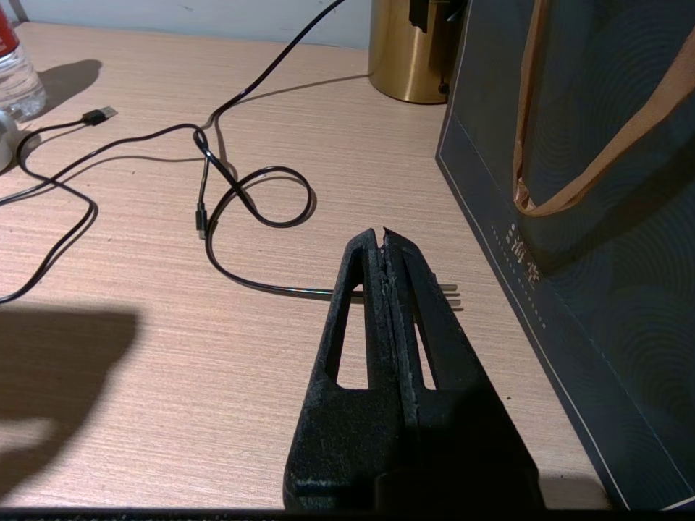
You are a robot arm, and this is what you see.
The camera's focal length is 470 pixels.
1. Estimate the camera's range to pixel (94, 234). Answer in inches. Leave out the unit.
14.3
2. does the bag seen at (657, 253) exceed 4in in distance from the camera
yep
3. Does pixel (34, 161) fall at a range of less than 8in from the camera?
nope
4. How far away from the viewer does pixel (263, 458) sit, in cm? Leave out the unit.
25.2
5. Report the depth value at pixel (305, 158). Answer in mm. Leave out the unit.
427
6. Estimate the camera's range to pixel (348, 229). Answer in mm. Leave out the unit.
370
